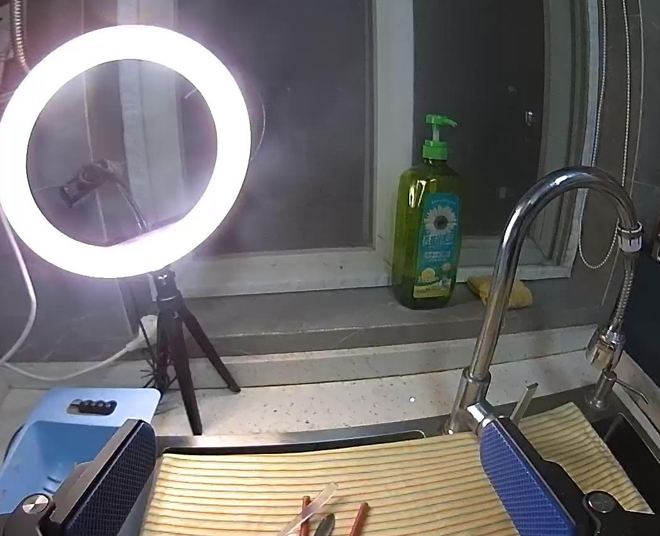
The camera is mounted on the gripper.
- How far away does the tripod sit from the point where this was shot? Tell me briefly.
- Somewhere near 431 millimeters.
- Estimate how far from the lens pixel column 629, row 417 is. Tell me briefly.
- 435 millimeters or so.
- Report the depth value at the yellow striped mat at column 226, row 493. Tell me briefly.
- I'd say 333 millimeters.
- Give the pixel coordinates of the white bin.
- There isn't a white bin in this view.
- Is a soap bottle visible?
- yes
